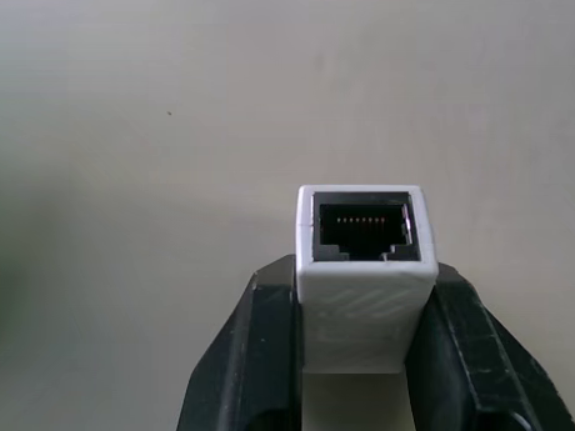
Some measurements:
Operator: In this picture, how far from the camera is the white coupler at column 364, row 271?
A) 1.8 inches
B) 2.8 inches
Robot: B
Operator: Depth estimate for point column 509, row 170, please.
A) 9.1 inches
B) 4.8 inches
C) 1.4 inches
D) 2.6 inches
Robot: B
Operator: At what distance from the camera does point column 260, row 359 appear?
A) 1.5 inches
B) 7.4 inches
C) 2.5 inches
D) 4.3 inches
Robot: C
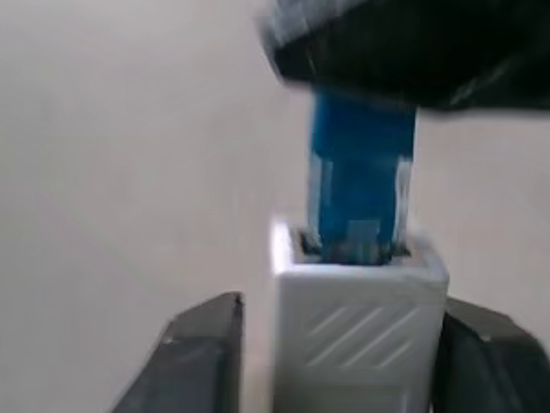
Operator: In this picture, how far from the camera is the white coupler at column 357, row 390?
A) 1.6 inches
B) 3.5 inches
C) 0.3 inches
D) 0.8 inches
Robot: B
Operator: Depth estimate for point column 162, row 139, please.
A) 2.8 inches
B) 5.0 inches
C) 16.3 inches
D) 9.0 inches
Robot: B
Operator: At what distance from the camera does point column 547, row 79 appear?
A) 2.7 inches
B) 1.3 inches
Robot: A
